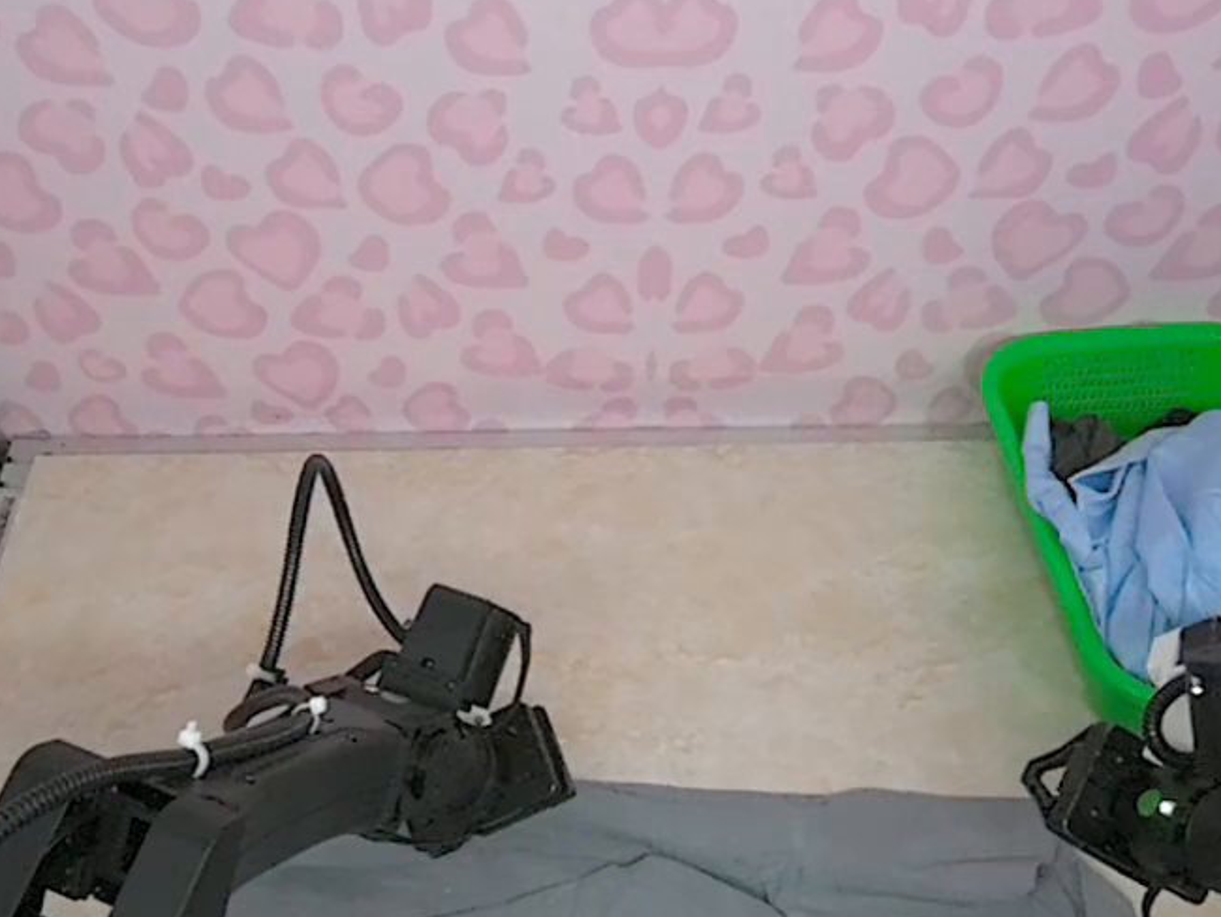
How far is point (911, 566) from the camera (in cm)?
114.1
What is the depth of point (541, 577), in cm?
113.4
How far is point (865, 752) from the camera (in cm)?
103.2
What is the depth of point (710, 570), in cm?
114.0
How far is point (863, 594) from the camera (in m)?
1.123
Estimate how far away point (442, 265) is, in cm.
112.9
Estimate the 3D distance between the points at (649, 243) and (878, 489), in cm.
28.7
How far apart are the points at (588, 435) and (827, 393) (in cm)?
21.4
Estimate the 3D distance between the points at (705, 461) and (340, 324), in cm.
33.0
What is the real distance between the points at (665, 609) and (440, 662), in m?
0.356
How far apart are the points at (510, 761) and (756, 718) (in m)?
0.235
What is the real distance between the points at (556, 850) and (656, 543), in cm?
29.5
